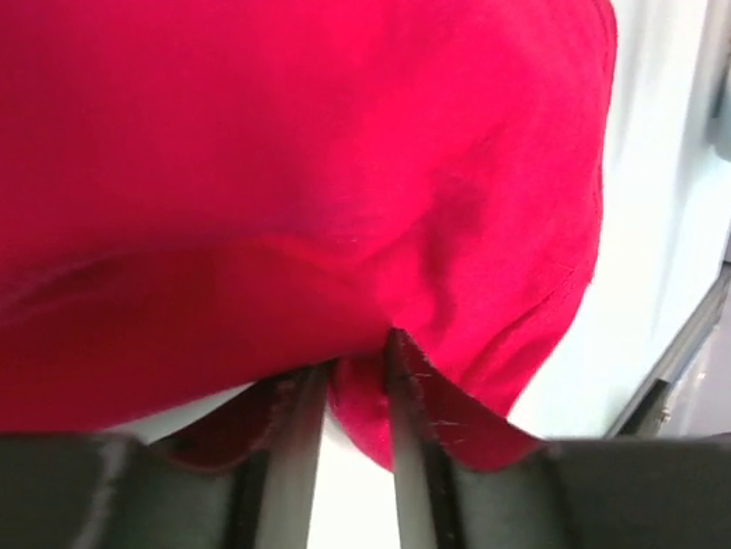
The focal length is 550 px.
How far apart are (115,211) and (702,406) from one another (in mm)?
836

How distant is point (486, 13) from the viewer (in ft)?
0.457

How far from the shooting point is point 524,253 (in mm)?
186

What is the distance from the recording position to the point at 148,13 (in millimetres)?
84

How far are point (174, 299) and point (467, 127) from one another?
0.298ft

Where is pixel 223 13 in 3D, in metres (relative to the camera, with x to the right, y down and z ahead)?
(-0.025, -0.045, 0.094)

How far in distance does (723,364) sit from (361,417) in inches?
27.71

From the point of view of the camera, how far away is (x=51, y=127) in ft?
0.259

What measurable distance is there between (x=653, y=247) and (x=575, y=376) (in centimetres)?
11.5

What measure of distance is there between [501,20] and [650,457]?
0.445ft

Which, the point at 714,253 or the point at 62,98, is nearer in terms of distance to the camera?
the point at 62,98

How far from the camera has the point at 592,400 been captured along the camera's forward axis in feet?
1.244

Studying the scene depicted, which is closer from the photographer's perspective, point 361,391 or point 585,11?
point 361,391

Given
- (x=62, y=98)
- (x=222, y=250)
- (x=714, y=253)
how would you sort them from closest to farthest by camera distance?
1. (x=62, y=98)
2. (x=222, y=250)
3. (x=714, y=253)

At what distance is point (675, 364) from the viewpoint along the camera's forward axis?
551 mm

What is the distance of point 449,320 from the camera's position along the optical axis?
0.540 ft

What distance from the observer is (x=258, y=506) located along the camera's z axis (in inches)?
2.53

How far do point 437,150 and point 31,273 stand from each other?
99 millimetres

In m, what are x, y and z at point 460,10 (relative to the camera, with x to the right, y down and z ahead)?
(0.023, -0.065, 0.134)

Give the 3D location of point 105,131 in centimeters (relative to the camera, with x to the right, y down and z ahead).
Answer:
(-4.1, -2.2, 8.5)

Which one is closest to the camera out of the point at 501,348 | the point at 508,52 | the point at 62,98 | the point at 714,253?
the point at 62,98

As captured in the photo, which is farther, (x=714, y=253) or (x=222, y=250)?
(x=714, y=253)

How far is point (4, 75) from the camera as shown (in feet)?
0.241
